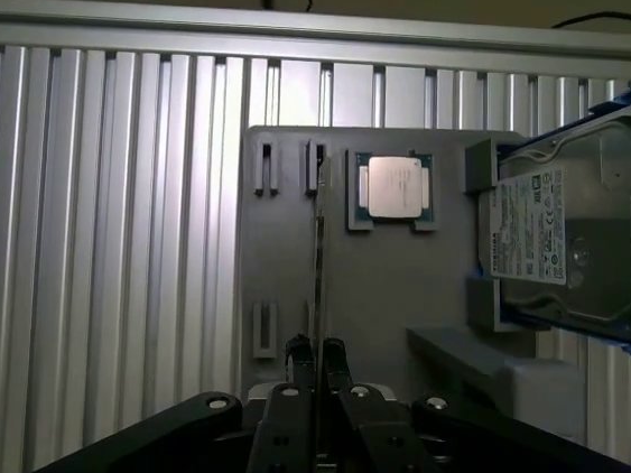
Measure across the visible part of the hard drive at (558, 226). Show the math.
Real size ≈ 10.2 cm
Edge pixels: (558, 130), (558, 325)
Size in pixels = 325 - 130 = 195 px
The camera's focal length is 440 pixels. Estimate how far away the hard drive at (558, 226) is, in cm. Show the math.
Distance = focal length * real size / size in pixels = 440 * 10.2 / 195 = 23.0 cm
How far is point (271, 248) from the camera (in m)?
0.31
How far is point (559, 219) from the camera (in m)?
0.22
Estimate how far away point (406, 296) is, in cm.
31.1
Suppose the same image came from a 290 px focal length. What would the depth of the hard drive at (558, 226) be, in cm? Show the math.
Distance = focal length * real size / size in pixels = 290 * 10.2 / 195 = 15.2 cm
